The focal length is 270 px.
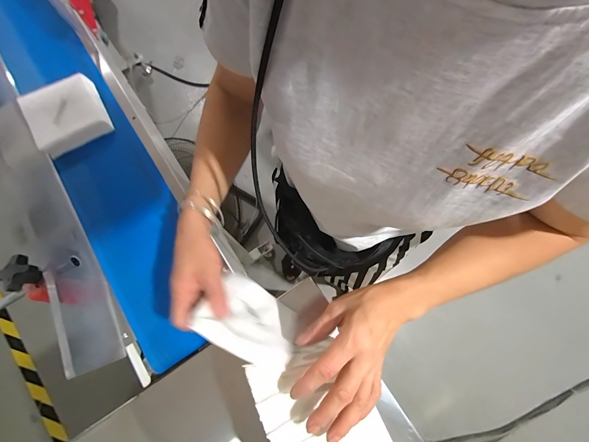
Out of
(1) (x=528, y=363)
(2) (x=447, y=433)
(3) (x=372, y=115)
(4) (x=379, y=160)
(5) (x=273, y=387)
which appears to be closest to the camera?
(3) (x=372, y=115)

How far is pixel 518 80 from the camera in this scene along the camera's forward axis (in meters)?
0.150

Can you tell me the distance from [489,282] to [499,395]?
1.399 meters

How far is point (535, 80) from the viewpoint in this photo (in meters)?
0.145

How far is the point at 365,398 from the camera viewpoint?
254 mm

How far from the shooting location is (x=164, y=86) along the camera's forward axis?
149.5 centimetres

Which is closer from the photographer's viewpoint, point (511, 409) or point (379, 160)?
point (379, 160)

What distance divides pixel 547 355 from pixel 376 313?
164.6cm

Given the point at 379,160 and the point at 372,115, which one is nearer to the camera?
the point at 372,115

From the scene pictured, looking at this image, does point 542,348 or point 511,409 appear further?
point 542,348

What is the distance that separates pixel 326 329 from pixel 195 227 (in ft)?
0.647

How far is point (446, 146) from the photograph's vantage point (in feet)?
0.624

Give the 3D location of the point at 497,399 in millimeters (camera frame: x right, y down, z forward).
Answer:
(926, 815, 1239)

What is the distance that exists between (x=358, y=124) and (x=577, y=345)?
1.850 metres

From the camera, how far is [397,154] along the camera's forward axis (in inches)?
8.40

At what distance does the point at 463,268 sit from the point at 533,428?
6.259 feet

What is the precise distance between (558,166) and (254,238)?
1.207 meters

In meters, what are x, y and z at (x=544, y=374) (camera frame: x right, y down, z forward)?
(1.171, 0.719, 1.282)

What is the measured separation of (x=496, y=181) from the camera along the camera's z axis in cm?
19.3

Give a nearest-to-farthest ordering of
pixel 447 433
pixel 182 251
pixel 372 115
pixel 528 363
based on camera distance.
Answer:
1. pixel 372 115
2. pixel 182 251
3. pixel 447 433
4. pixel 528 363

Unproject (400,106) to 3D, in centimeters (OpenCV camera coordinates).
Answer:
(7.0, -7.6, 18.4)

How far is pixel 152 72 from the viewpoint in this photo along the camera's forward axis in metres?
1.523

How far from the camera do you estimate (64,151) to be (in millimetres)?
472
